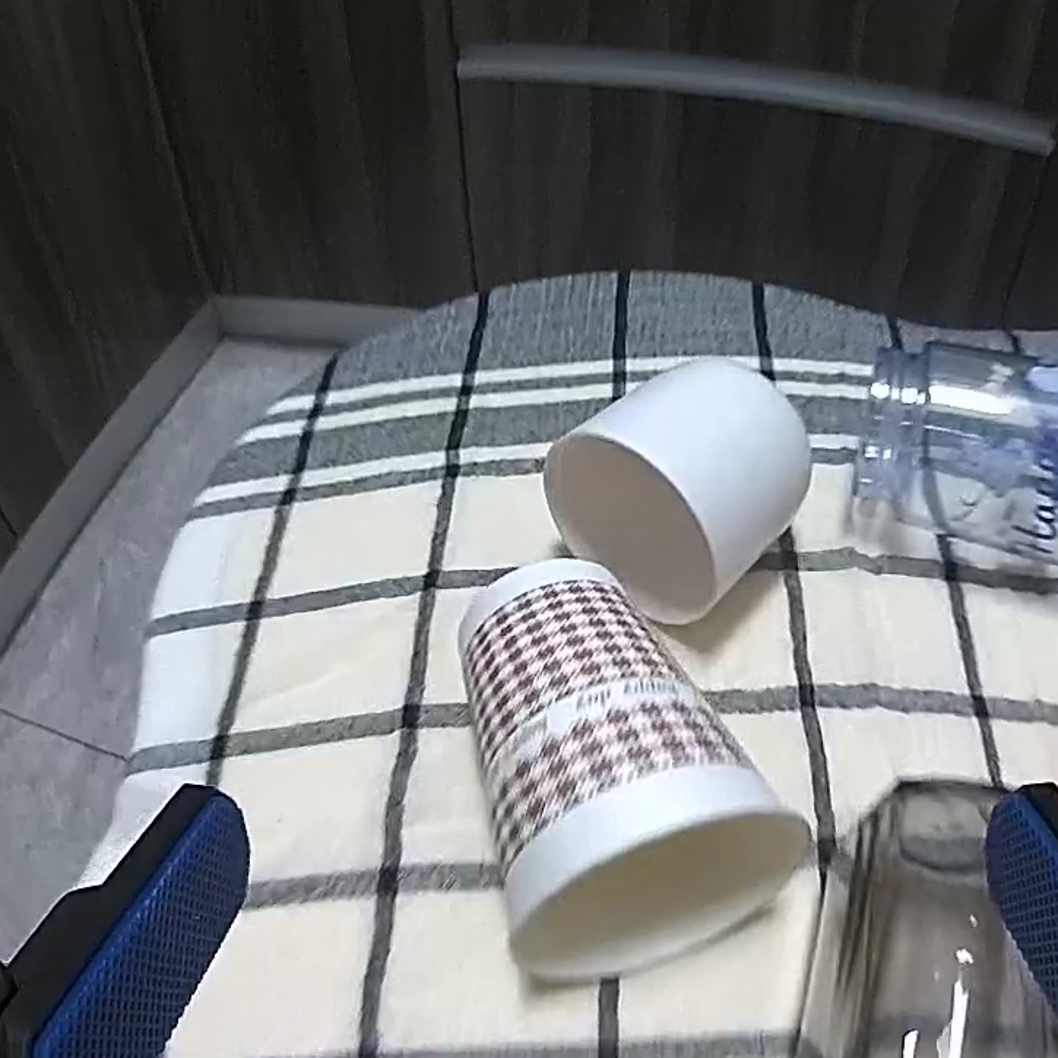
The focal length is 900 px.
**Question:** Considering only width, is the houndstooth paper cup seen at (639, 827) too wide to pass between fingers opened to 0.03 metres? Write 1 for yes and 0 for no.
**Answer:** 1

**Question:** Within the camera frame, is the white cup seen at (671, 485) situated up or down from the houndstooth paper cup seen at (639, 827)?
**Answer:** up

